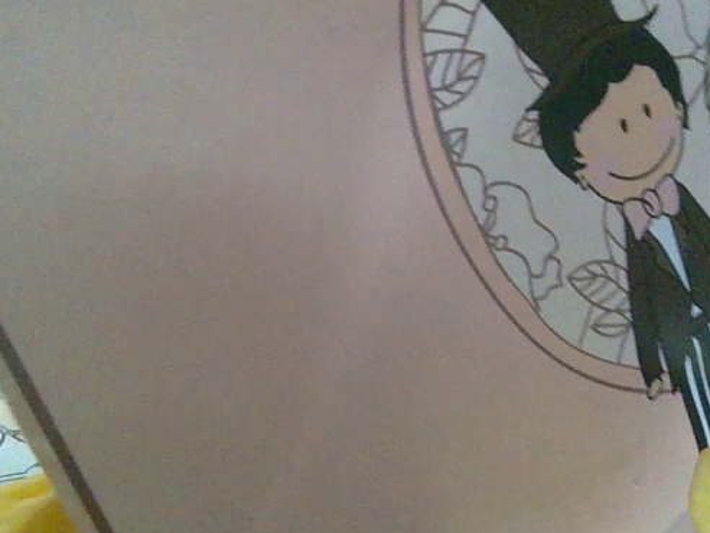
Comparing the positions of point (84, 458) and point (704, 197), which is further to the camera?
point (704, 197)

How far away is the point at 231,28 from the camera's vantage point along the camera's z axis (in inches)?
2.85

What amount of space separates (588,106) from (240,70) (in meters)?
0.055

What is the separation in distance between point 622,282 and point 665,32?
44 millimetres

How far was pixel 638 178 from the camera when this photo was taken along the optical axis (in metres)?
0.094

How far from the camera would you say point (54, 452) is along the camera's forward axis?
0.070 meters

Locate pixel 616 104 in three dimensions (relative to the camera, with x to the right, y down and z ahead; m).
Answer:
(0.044, -0.027, 0.092)

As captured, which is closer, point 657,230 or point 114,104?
point 114,104

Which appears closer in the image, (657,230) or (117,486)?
(117,486)

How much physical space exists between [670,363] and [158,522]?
0.295 ft

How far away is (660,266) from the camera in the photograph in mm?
97

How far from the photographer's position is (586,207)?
0.092m

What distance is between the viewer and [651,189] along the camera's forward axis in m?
0.096

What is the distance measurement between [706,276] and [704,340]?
12 mm

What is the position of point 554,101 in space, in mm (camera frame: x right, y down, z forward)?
(32, -26, 88)

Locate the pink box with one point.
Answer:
(220, 220)

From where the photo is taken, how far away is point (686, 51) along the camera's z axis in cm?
9.6

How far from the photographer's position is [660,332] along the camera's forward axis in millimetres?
99
